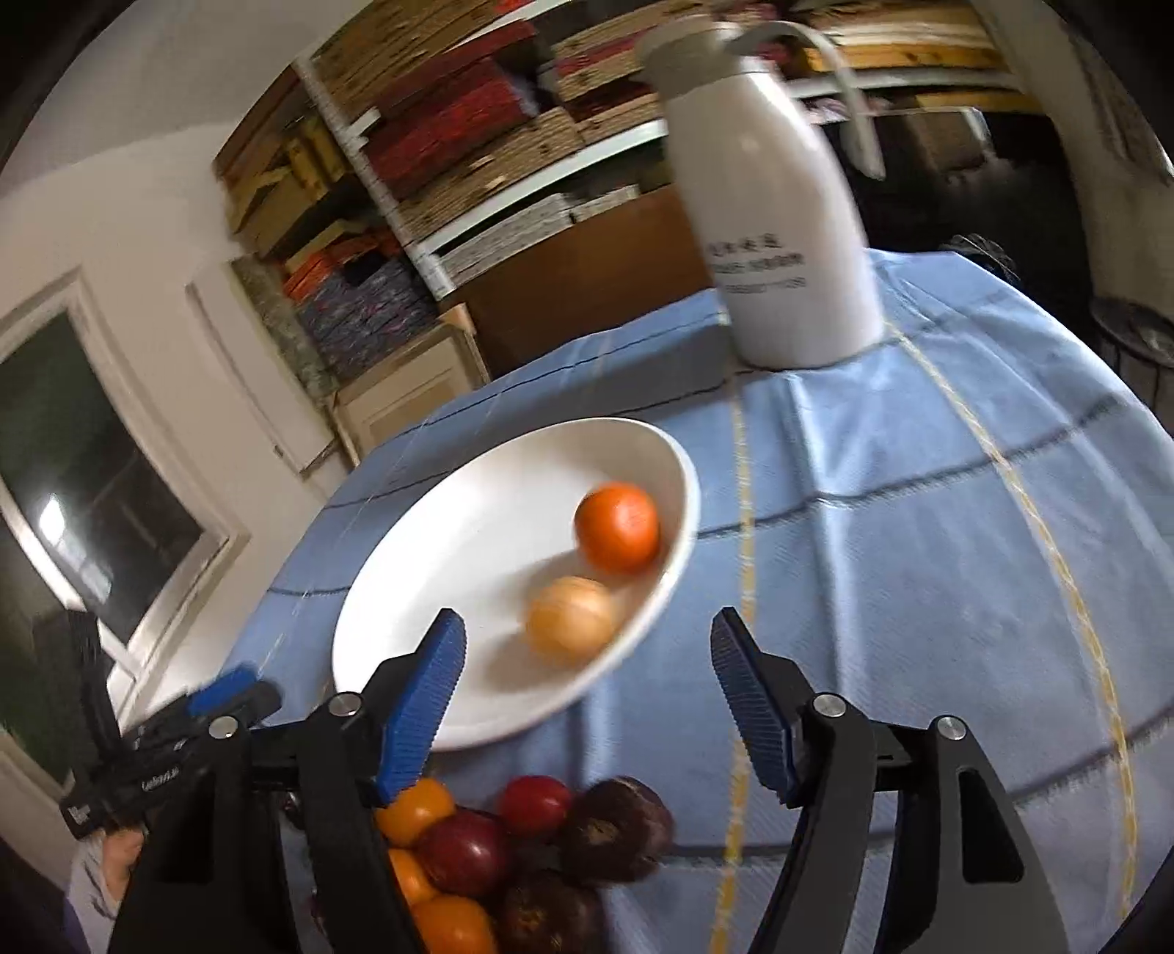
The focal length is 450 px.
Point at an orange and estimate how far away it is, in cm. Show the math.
Location: (616, 528)
Edges: (612, 481), (625, 576)
Apparent span = sqrt((625 - 612)^2 + (576 - 481)^2) = 96 px
Physical span ≈ 4.9 cm
Depth = focal length * physical span / apparent span = 450 * 4.9 / 96 = 23.0 cm
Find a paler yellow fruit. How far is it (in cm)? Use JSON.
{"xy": [571, 618], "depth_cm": 18.5}
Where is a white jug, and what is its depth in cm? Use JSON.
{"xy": [777, 219], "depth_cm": 25.0}
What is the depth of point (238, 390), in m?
1.118
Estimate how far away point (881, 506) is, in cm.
19.4
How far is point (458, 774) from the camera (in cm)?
19.1
